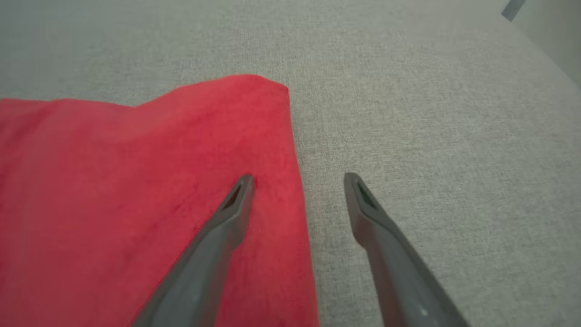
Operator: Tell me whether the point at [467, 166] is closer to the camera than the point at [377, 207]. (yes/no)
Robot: no
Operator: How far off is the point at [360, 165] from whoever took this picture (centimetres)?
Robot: Depth: 13.3 cm.
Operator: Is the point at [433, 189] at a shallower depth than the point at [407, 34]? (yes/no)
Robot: yes
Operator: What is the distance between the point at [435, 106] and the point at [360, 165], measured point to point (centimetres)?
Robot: About 7.9 cm apart.
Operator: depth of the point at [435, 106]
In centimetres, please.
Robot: Around 15.8 cm.
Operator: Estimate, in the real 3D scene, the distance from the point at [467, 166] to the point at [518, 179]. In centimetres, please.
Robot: Close to 3.3 cm.
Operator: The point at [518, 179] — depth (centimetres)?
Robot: Roughly 13.3 cm.
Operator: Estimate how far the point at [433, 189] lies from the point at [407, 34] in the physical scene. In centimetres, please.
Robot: Around 15.6 cm.
